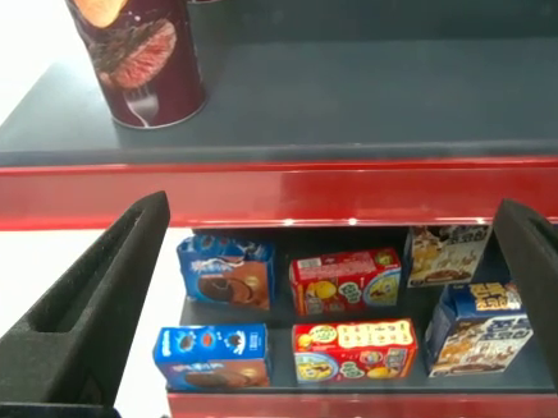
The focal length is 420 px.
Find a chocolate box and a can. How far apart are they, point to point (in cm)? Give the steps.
Chocolate box: pixel (209, 357), depth: about 47.2 cm
Can: pixel (135, 30), depth: about 21.9 cm
Difference in the image plane: about 24.8 cm
Depth difference = 47.2 - 21.9 = 25.3 cm
Total distance = sqrt(difference in the image plane^2 + depth difference^2) = sqrt(24.8^2 + 25.3^2) = 35.4 cm
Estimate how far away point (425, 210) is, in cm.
25.3
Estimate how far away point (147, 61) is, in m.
0.232
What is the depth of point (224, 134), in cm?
25.0
